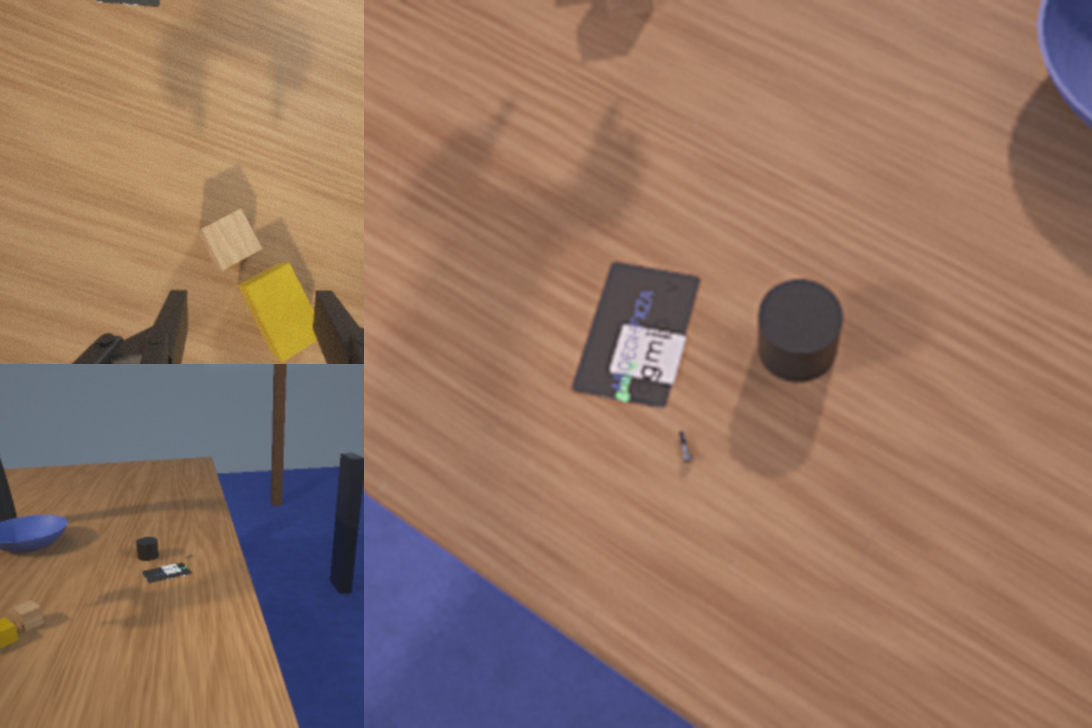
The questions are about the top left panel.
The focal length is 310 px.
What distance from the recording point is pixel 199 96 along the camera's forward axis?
26.6 centimetres

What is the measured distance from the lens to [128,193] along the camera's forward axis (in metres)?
0.242

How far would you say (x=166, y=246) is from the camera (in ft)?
0.758

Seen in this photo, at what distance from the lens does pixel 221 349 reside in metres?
0.211

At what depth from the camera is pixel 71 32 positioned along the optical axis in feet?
0.919

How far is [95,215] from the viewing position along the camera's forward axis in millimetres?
237

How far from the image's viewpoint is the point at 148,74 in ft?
0.889

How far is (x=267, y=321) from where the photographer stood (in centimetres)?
19.2
